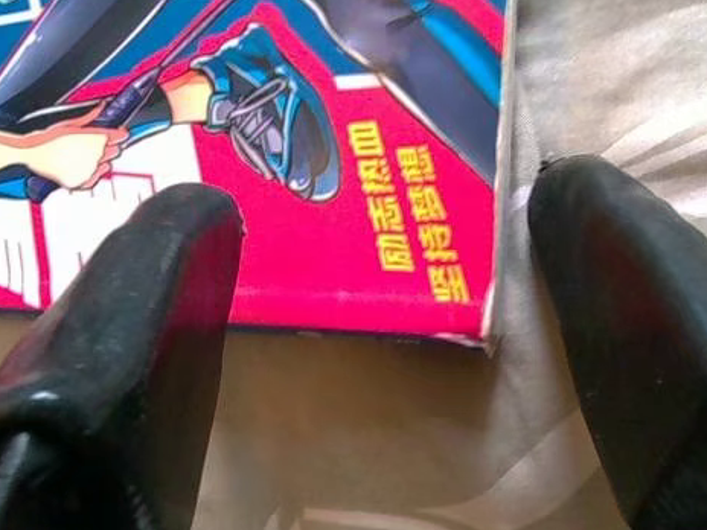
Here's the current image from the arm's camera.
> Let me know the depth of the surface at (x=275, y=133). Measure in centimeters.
12
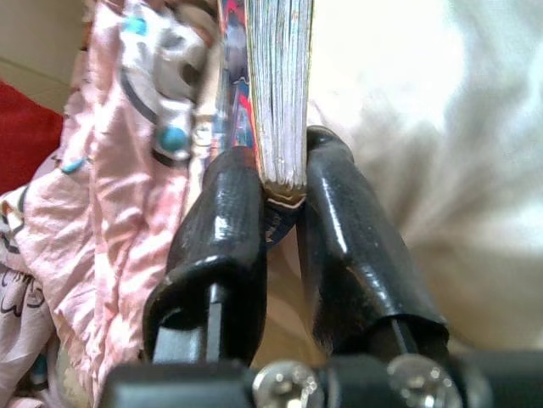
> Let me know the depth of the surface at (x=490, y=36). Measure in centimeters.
17
